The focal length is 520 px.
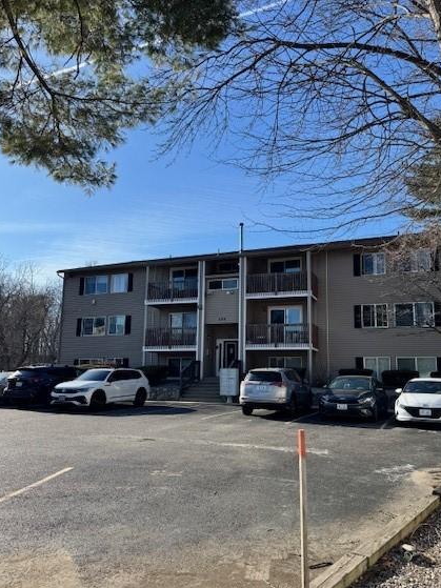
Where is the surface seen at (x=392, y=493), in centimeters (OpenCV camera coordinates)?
(240, 280, 713)

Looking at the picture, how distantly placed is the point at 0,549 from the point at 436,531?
4.40 m

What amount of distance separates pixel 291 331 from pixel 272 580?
23.6m

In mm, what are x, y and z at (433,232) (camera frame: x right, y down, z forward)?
(4304, -1233, 10370)

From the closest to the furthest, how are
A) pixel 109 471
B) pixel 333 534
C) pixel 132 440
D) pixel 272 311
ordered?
pixel 333 534
pixel 109 471
pixel 132 440
pixel 272 311

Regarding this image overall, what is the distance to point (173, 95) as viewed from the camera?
6.49 meters

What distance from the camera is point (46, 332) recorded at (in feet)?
190

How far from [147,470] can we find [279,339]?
65.5 ft

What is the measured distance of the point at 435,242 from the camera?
11.2 meters

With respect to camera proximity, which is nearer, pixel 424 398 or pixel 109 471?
pixel 109 471

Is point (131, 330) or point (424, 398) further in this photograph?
point (131, 330)

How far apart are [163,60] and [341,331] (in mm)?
23025

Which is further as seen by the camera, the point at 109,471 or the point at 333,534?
the point at 109,471

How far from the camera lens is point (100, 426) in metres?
14.0

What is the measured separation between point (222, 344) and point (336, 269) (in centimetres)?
814

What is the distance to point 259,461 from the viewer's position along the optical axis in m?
9.22

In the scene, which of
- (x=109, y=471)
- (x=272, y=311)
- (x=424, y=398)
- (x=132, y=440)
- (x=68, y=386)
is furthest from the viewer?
(x=272, y=311)

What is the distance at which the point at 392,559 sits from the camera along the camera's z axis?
4583mm

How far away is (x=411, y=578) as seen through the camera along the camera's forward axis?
4.16 meters

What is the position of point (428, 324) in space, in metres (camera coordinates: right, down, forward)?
(8.78, 1.29, 21.53)

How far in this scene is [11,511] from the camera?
5.98 m

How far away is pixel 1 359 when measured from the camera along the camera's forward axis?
153 ft

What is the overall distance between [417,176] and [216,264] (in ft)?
82.9
